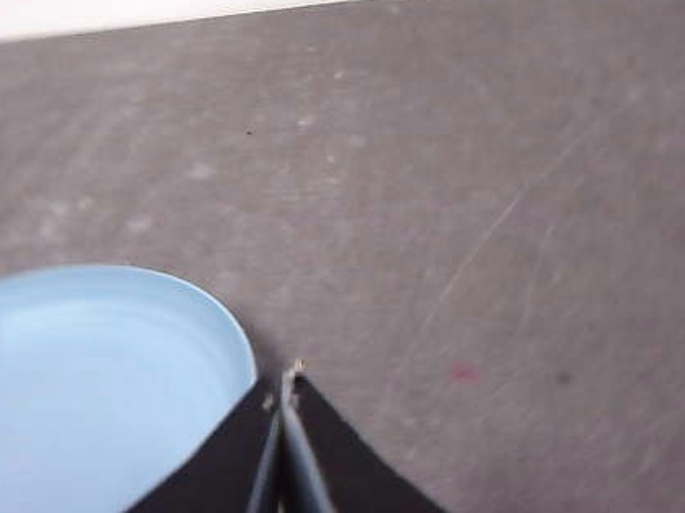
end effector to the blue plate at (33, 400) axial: 15.9 centimeters
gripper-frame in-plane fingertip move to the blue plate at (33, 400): left 10.7 centimeters, then down 10.4 centimeters
